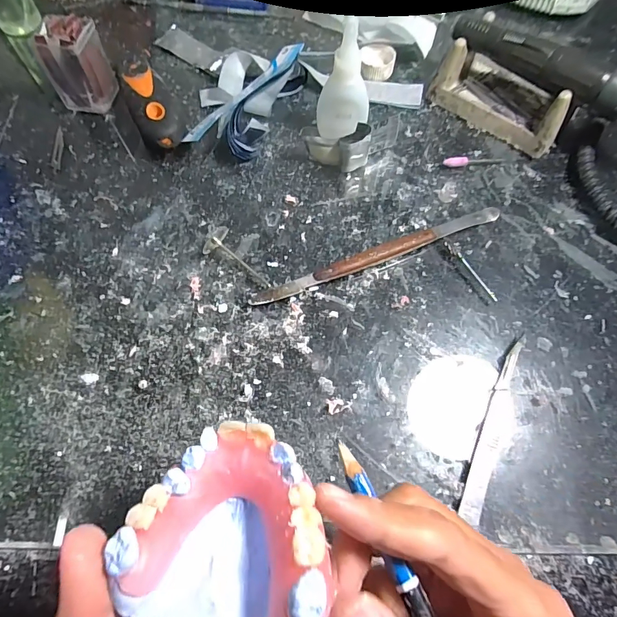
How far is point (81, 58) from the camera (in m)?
0.271
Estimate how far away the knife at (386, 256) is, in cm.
25.4
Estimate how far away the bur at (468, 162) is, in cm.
28.7
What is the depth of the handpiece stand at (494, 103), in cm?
29.4
